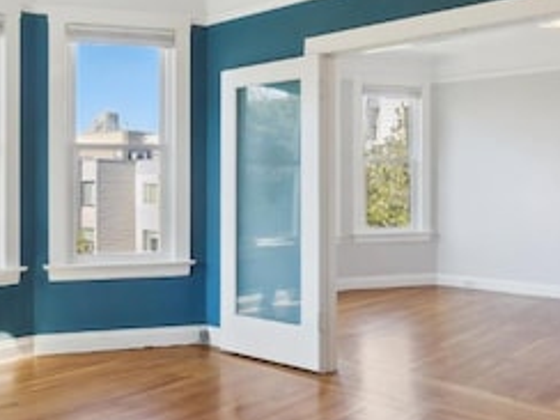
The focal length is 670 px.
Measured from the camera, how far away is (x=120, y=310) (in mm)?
4926

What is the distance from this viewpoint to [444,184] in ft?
28.2

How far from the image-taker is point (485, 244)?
8.31 meters

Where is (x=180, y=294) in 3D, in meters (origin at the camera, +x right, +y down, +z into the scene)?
(-0.79, 0.65, 5.13)

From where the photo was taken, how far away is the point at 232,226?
498cm

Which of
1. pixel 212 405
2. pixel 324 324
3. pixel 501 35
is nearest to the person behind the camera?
pixel 212 405

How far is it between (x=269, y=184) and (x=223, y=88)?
31.9 inches

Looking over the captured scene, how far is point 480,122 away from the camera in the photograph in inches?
328

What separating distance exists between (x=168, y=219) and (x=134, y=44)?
1.34 m

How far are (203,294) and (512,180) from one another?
4.39 m

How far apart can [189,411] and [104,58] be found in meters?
2.65

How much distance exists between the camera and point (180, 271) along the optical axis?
5.09 meters

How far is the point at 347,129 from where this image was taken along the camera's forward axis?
26.6 ft

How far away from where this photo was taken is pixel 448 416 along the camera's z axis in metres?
3.85

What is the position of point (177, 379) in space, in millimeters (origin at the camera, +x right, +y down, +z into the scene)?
(-668, 1085, 4255)

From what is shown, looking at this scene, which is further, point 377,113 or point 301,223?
point 377,113

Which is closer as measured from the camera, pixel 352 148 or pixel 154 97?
pixel 154 97

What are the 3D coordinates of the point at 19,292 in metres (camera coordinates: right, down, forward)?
(-1.87, 0.59, 4.57)

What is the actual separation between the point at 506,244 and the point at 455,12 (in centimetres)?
474

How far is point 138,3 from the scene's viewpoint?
4.83 m

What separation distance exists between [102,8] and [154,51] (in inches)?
20.6

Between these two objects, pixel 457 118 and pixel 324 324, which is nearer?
pixel 324 324

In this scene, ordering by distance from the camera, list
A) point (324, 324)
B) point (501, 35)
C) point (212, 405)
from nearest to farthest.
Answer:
point (212, 405) < point (324, 324) < point (501, 35)
